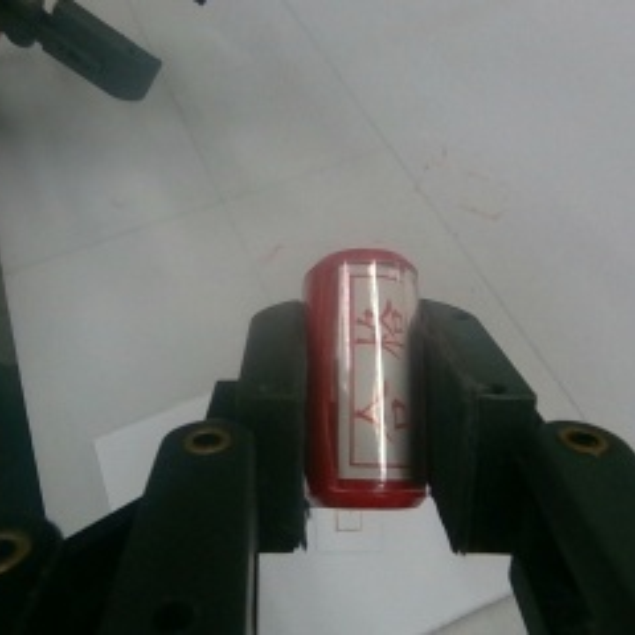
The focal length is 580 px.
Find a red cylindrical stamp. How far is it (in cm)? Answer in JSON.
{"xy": [366, 474], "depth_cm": 8.9}
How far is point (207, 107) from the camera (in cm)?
31.6
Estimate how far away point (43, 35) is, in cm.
20.6
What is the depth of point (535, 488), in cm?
6.9
